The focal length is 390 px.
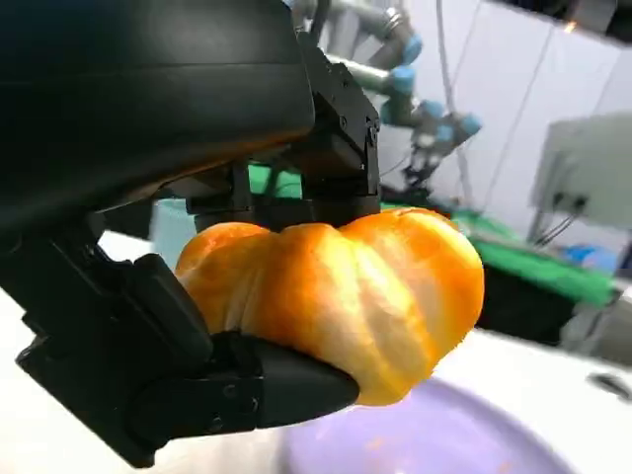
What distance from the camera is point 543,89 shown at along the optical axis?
1676 mm

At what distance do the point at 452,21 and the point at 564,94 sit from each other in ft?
1.910

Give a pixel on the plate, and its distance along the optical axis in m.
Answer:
[443, 435], 0.275 m

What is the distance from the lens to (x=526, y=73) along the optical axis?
1.669 metres

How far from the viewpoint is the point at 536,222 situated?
1.298 meters

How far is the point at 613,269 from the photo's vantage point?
1036mm

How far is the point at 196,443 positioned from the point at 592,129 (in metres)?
1.382

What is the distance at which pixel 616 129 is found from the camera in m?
1.099

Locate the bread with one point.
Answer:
(346, 291)

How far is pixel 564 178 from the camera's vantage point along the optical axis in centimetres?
125.5

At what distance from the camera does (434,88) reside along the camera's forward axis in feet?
5.501

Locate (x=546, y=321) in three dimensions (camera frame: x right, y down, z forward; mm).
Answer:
(476, 176, 815)

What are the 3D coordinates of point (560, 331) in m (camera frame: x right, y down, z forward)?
(0.509, 0.198, 0.820)

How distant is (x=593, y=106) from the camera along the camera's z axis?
1.674 metres

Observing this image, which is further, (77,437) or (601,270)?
(601,270)

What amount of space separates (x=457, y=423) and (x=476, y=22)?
181.2 cm

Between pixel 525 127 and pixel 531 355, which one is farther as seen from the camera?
pixel 525 127

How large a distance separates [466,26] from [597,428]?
1.702m
